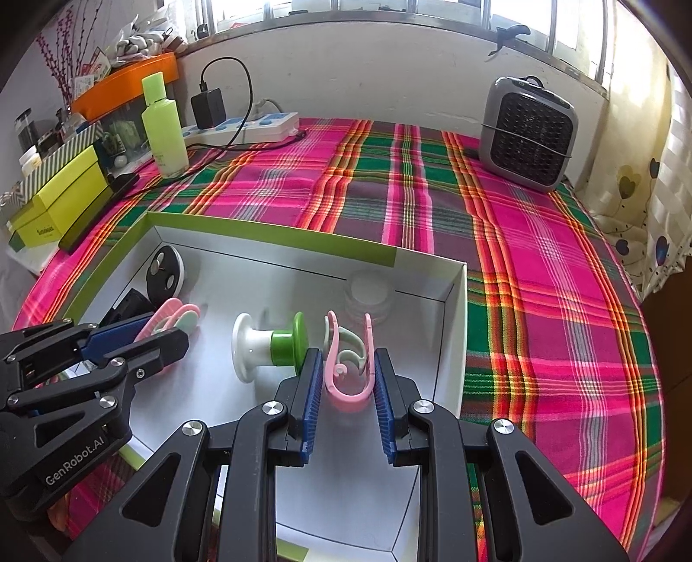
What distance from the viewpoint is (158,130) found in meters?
0.23

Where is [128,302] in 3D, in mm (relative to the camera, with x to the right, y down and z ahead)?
(-142, 8, 133)

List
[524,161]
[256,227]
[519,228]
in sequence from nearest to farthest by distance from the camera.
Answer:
1. [256,227]
2. [519,228]
3. [524,161]

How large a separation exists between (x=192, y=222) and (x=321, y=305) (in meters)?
0.11

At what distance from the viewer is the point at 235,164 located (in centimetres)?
28.5

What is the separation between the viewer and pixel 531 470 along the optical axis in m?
0.05

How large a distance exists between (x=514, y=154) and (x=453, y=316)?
248mm

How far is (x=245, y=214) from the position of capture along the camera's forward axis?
21.5 centimetres

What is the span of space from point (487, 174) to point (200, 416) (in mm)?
362

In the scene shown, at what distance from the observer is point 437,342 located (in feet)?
0.45

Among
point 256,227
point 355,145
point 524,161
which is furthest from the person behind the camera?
point 355,145

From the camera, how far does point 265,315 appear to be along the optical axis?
152 mm

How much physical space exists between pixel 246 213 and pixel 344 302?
0.423ft

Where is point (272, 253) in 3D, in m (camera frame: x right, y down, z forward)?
(-0.046, -0.024, 0.165)

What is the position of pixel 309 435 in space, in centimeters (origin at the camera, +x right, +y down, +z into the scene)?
(-1.1, 4.6, 7.4)

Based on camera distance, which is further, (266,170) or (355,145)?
(355,145)

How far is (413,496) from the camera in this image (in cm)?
9.0

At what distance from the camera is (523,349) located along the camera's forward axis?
5.27 inches

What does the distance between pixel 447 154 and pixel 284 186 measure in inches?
8.60

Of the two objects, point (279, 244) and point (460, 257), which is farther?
point (460, 257)

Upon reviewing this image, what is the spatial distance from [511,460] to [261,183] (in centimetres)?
28.2

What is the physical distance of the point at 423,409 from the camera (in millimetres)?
77

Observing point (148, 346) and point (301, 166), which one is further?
point (301, 166)
